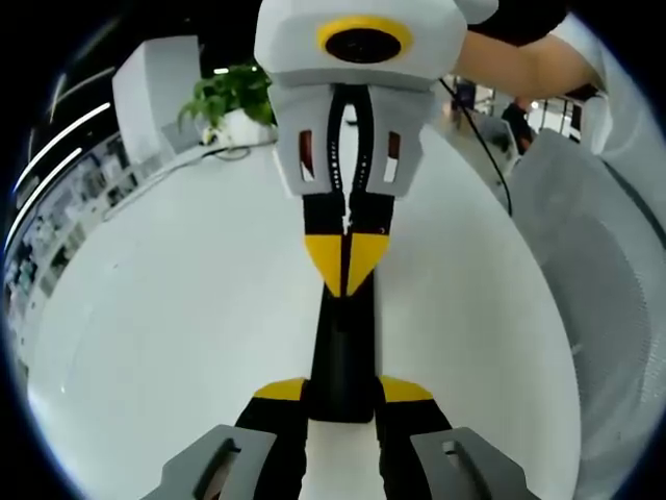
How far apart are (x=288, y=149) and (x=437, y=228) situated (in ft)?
0.612

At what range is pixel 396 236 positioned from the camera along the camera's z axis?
0.728ft

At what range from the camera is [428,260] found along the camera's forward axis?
0.645 feet

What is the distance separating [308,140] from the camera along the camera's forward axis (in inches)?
3.95

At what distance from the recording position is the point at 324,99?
3.42 inches

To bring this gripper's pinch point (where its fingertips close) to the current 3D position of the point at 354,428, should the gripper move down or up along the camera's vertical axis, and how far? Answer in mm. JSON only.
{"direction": "down", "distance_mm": 46}

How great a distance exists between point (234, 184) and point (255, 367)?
34.0cm

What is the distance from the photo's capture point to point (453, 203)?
0.877 feet

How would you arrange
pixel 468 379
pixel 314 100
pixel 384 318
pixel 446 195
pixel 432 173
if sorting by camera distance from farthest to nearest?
pixel 432 173, pixel 446 195, pixel 384 318, pixel 468 379, pixel 314 100

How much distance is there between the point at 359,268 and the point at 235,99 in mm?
558

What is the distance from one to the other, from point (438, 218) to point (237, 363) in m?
0.253

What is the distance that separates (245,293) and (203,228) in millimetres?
154

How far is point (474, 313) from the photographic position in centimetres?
15.5

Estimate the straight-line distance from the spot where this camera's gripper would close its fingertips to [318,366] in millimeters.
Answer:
18

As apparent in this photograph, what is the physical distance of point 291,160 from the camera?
103mm

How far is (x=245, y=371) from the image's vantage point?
0.133 metres

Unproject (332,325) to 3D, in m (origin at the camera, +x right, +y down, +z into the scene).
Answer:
(-0.008, 0.039, 0.147)

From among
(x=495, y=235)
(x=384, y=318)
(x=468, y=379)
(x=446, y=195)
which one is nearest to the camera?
(x=468, y=379)

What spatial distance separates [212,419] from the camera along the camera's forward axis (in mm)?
105

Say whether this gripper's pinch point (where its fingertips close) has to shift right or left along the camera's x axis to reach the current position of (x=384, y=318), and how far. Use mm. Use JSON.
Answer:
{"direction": "right", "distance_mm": 32}

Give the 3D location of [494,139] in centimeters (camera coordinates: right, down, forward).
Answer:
(164.8, -140.8, 169.9)

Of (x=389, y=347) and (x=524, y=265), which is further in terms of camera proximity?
(x=524, y=265)

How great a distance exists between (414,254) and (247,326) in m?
0.161

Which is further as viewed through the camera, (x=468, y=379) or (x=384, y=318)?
(x=384, y=318)

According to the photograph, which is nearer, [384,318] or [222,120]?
[384,318]

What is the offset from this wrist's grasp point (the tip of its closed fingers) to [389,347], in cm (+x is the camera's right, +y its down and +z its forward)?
(3.4, 0.4, 1.9)

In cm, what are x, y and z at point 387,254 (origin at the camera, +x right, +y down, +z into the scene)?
(4.0, -1.2, 20.4)
